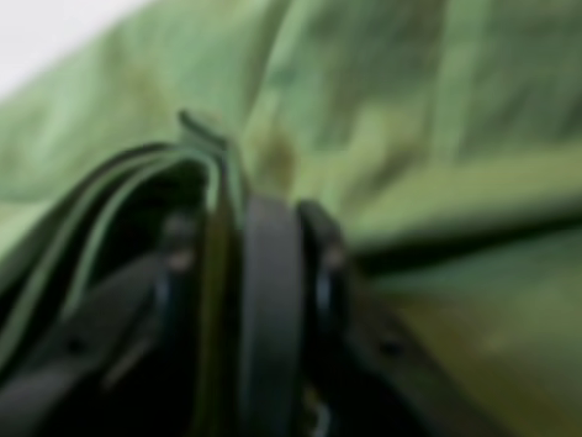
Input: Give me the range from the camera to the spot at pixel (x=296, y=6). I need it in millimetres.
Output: 195 millimetres
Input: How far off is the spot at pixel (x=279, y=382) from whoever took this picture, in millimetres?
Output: 98 millimetres
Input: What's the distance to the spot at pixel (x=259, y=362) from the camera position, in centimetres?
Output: 9.7 centimetres
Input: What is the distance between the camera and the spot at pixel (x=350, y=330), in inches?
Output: 3.6 inches
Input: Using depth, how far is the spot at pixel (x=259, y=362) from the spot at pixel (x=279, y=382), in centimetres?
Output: 0.4 centimetres
